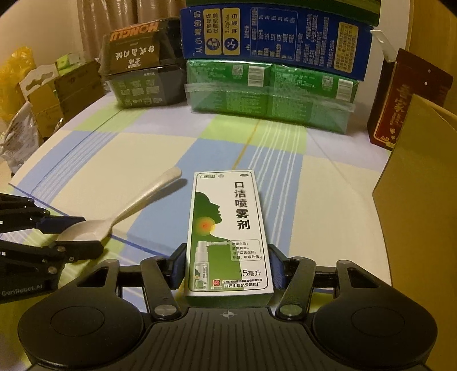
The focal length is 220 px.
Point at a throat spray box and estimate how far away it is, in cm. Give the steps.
Position in the image: (228, 228)
Endpoints: (188, 235), (264, 232)
Span in the image = sqrt((264 - 188)^2 + (235 - 232)^2) = 76 px
Physical span: about 4.8 cm
Distance = focal length * physical span / span in the image = 220 * 4.8 / 76 = 13.9 cm
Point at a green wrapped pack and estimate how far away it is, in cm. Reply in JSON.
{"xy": [271, 94], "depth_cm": 28.6}
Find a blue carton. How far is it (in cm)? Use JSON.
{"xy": [274, 40], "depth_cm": 23.1}
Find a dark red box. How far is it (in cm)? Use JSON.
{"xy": [400, 103], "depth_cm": 21.0}
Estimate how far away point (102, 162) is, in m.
0.264
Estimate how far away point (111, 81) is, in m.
0.325
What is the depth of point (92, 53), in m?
1.189
